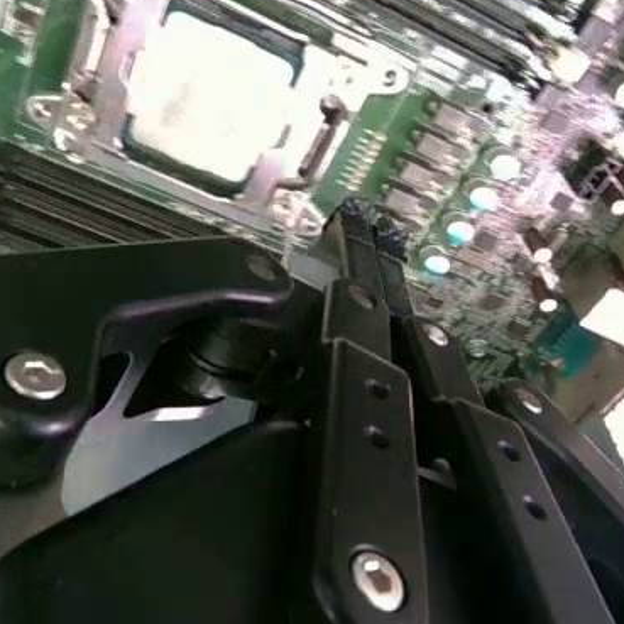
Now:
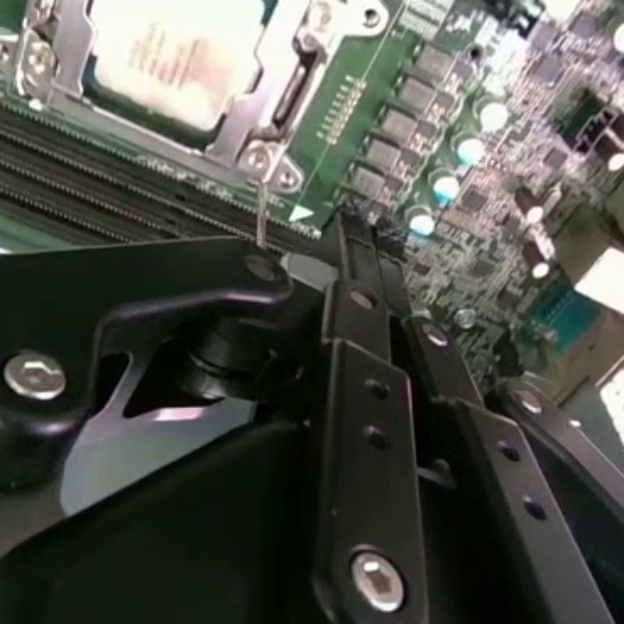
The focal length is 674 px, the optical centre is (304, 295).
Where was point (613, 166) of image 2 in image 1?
[615, 210]
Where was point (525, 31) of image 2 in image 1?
[533, 90]
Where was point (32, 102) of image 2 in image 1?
[71, 155]
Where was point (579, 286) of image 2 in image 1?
[584, 321]
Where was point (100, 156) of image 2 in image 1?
[134, 204]
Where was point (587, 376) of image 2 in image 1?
[592, 403]
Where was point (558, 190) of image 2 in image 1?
[565, 230]
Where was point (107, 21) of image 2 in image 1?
[143, 83]
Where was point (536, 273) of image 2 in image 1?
[544, 307]
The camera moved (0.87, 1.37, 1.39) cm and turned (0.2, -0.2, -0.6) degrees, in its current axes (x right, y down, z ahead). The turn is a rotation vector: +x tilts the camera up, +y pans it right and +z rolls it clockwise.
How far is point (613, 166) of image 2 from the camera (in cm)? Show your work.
In image 1: (615, 210)
Lens distortion: small
With the camera's turn undone = (615, 210) rotated by (-0.2, 0.2, 0.6) degrees = (619, 216)
Disparity in y = 216 - 166 = 50 px
Pixels from centre = 216 - 295 = -79 px
Depth = (focal length * move down - pixels from centre * move ahead) / disparity = (674 * 1.37 - (-79) * 1.39) / 50 = (923.38 - (-109.81)) / 50 = 1033.19 / 50 = 20.7 cm
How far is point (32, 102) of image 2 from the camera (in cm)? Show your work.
In image 1: (71, 155)
Lens distortion: small
With the camera's turn undone = (71, 155) rotated by (-0.2, 0.2, 0.6) degrees = (75, 155)
Disparity in y = 155 - 102 = 53 px
Pixels from centre = 155 - 295 = -140 px
Depth = (focal length * move down - pixels from centre * move ahead) / disparity = (674 * 1.37 - (-140) * 1.39) / 53 = (923.38 - (-194.6)) / 53 = 1117.98 / 53 = 21.1 cm
